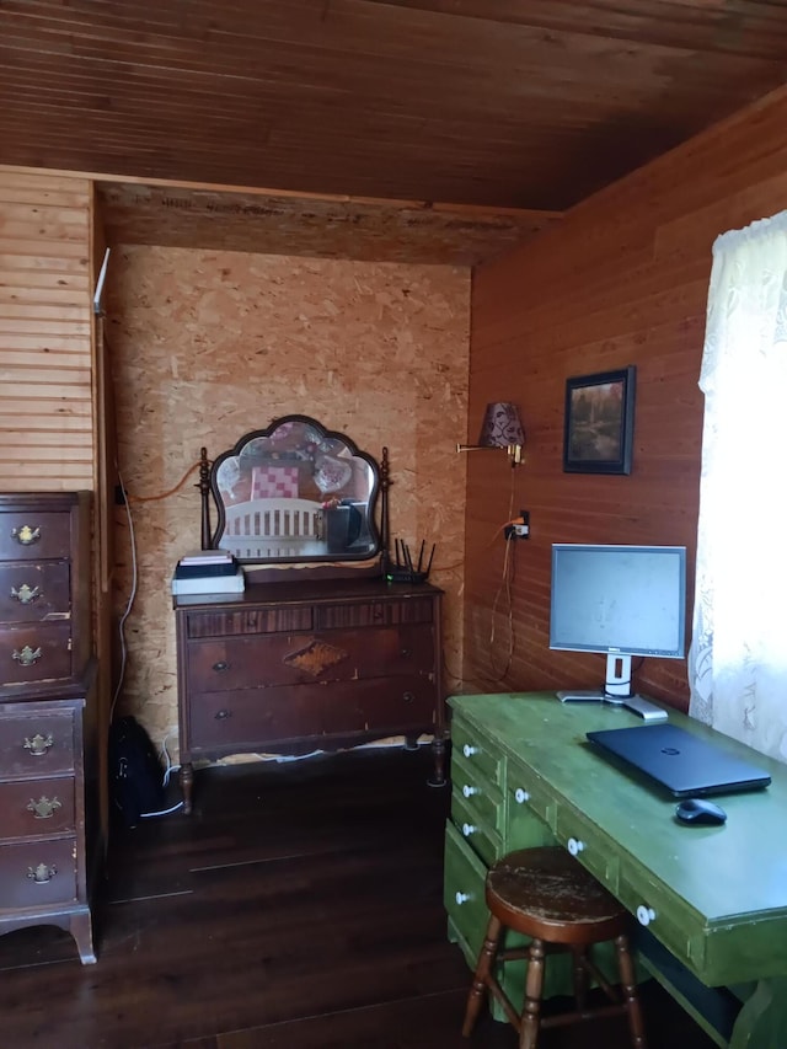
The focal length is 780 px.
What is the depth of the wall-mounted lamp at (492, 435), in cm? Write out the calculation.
Opposite edges: (456, 444), (524, 444)
Real size ≈ 28.8 cm
Size in pixels = 524 - 456 = 68 px
Depth = focal length · real size / size in pixels = 780 · 28.8 / 68 = 330.4 cm
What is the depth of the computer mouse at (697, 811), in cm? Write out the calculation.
Opposite edges: (674, 813), (726, 813)
Real size ≈ 10.2 cm
Size in pixels = 726 - 674 = 52 px
Depth = focal length · real size / size in pixels = 780 · 10.2 / 52 = 153.0 cm
